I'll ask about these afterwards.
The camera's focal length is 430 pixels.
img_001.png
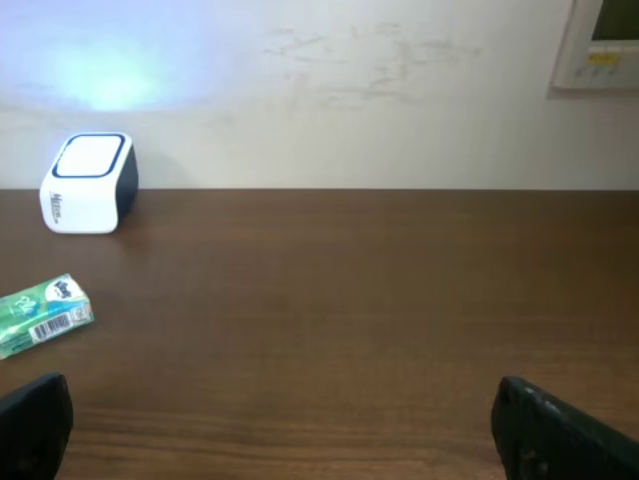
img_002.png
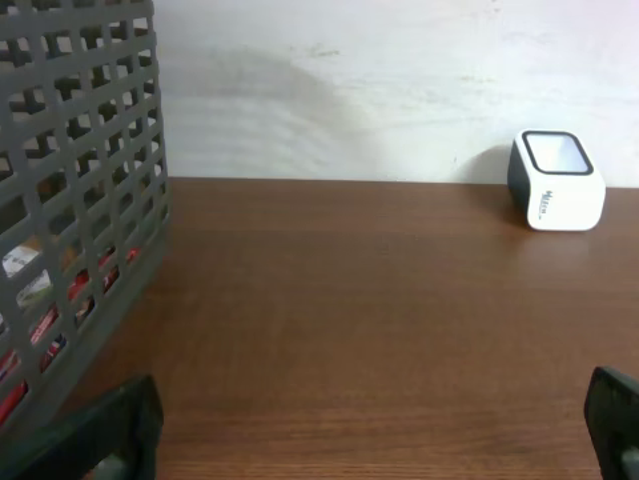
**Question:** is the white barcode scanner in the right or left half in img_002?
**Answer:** right

